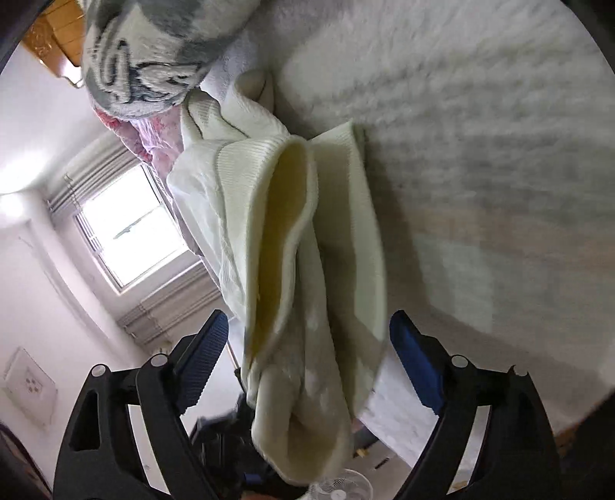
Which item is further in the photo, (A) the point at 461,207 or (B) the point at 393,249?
(B) the point at 393,249

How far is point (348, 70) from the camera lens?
0.073 meters

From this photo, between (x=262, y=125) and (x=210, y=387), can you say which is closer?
(x=262, y=125)

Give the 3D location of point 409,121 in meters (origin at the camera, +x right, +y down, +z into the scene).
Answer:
(0.036, -0.046, 0.069)

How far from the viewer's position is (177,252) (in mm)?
3050

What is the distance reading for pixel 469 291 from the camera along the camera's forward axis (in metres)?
0.088

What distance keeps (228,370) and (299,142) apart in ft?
9.678

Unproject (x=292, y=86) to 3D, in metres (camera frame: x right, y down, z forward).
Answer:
(-0.008, -0.088, 0.105)

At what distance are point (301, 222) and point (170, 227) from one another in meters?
3.431

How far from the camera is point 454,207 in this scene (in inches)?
2.96

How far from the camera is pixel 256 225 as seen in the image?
0.306ft

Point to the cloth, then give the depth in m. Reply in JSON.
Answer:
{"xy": [307, 270], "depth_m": 0.100}

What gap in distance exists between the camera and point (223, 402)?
2057mm

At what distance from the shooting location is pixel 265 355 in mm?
96

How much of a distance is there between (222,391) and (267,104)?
2.820 m

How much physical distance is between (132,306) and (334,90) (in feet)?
12.744

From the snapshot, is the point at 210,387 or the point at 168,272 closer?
the point at 210,387

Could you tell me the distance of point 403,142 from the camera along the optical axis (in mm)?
77
